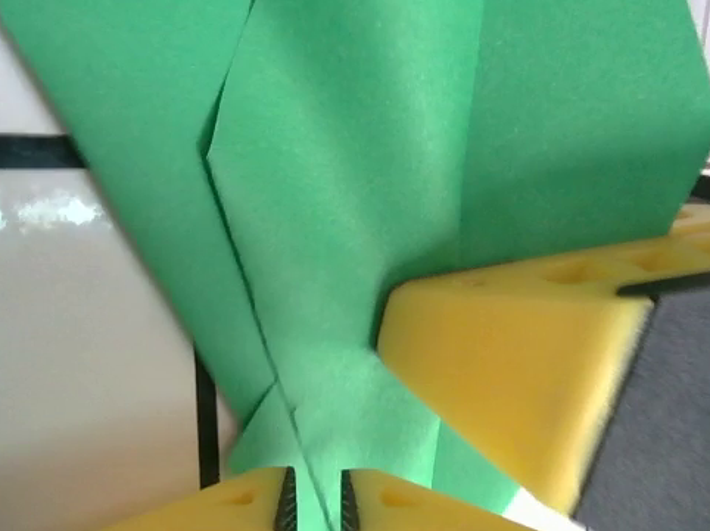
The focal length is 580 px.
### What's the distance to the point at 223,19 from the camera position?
The camera is 3.0 inches from the point at 223,19.

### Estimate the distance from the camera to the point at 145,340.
3.1 inches.

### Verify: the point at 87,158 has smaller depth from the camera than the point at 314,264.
Yes.

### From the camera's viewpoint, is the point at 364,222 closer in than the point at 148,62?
No.

